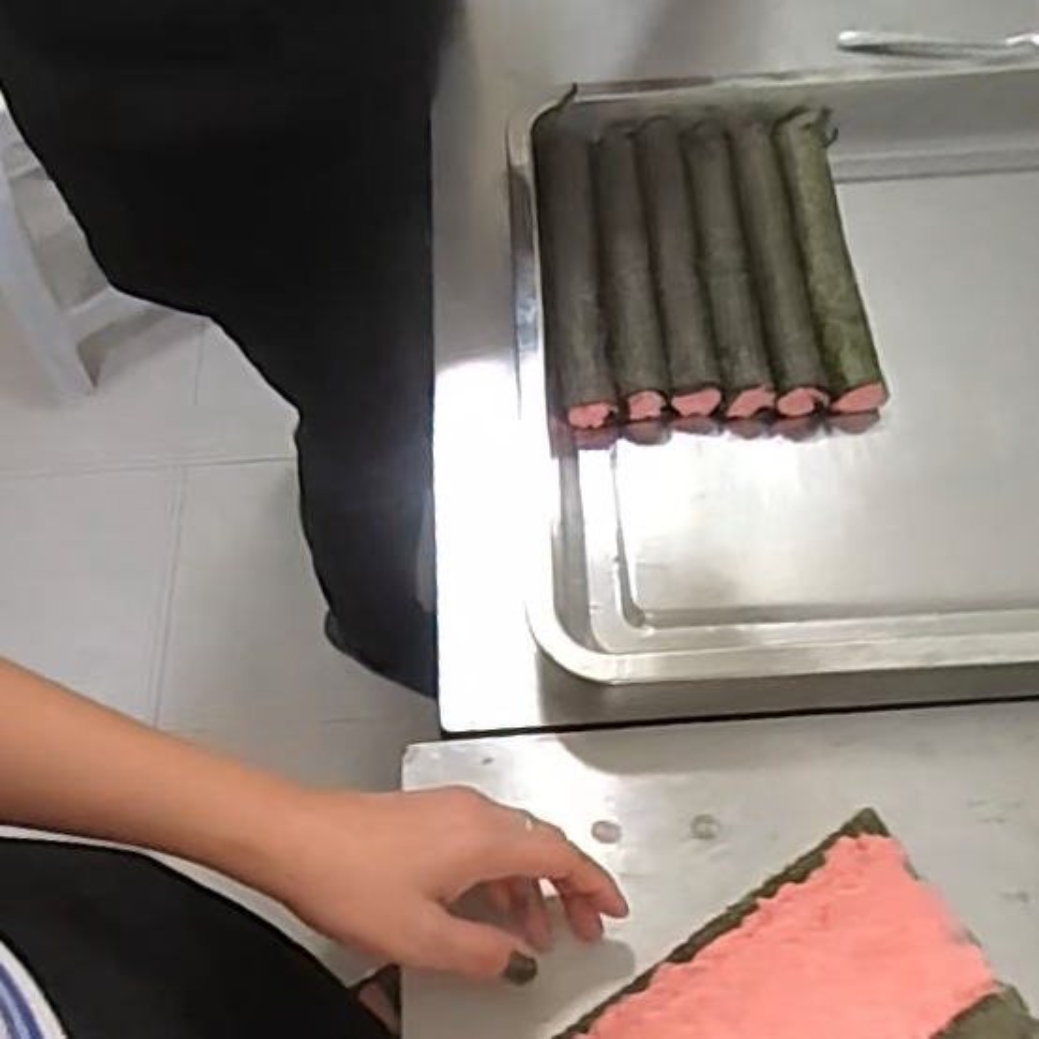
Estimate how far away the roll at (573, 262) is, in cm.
62.6
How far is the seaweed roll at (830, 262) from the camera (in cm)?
62.4
